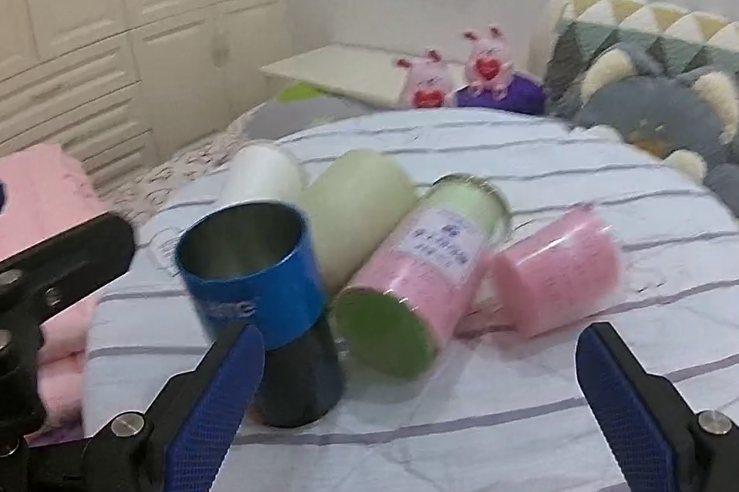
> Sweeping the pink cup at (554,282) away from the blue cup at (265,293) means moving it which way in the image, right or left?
right
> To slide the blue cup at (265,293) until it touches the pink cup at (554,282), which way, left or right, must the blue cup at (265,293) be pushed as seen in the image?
right
